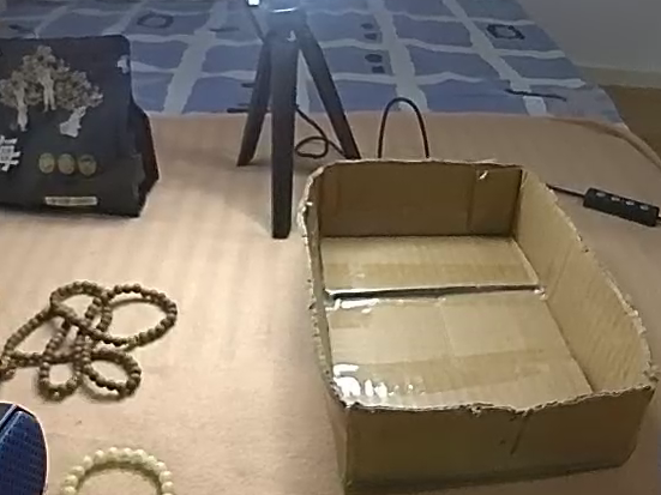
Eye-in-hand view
Someone sees this photo reflected in a mirror. Which half, left or right, should they look at to find the black printed bag seen at (25,125)? right
Is the right half of the image free of the black printed bag seen at (25,125)? yes
If you kept only the pixel columns with index above width / 2, would the part of the cardboard box seen at (479,351) still be visible? yes
